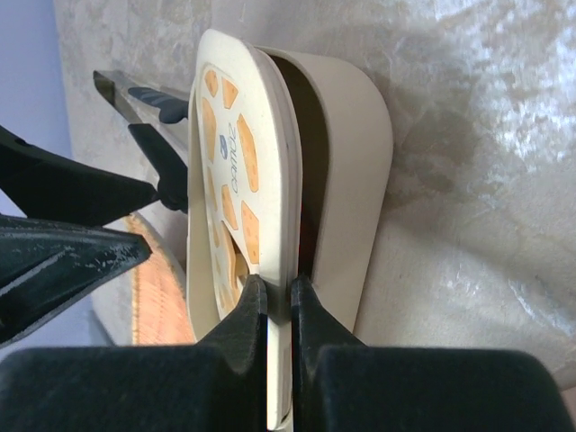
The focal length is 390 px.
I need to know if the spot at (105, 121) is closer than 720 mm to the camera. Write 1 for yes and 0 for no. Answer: 1
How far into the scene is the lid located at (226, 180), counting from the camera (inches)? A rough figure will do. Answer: 6 in from the camera.
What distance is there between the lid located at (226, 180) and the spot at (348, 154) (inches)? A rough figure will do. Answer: Looks like 2 in.
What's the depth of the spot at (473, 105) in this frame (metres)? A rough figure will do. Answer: The spot at (473, 105) sits about 0.14 m away.
